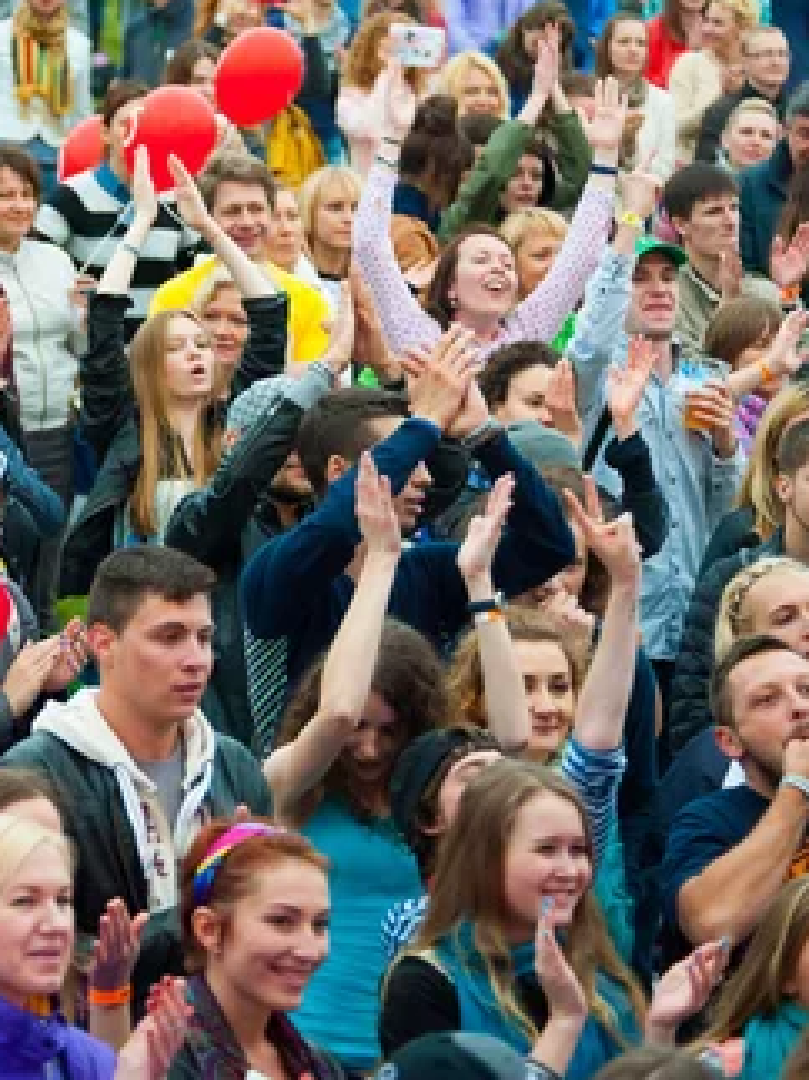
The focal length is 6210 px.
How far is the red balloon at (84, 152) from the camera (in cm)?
2220.9
